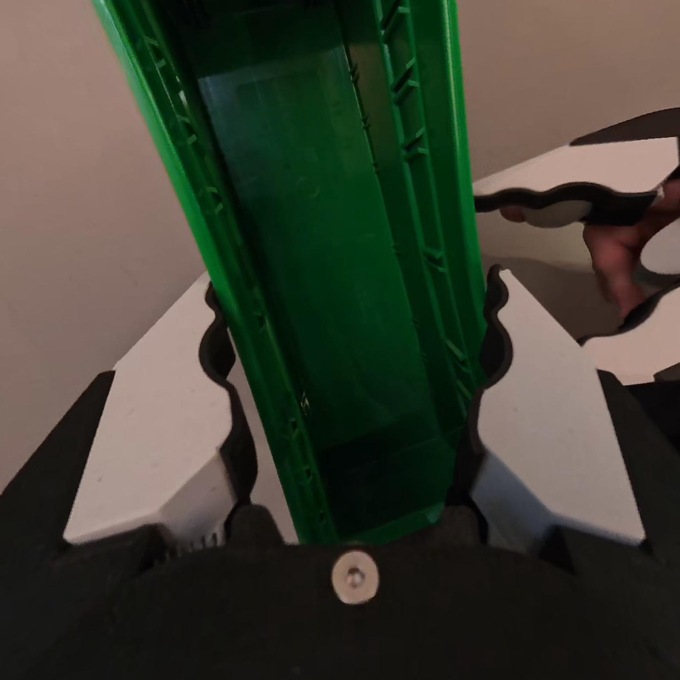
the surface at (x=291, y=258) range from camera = 212 mm
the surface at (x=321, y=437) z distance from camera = 246 mm
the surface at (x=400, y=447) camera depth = 253 mm
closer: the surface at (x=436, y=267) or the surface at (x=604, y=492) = the surface at (x=604, y=492)
